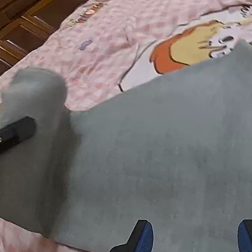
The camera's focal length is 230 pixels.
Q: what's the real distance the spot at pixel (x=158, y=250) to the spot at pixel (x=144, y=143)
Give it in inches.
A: 3.8
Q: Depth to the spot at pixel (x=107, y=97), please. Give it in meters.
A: 0.341
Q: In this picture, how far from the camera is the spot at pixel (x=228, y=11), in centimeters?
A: 37.1
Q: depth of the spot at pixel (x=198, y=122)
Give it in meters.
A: 0.192
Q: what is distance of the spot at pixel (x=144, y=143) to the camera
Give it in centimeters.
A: 21.6
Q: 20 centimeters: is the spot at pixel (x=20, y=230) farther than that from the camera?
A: Yes.
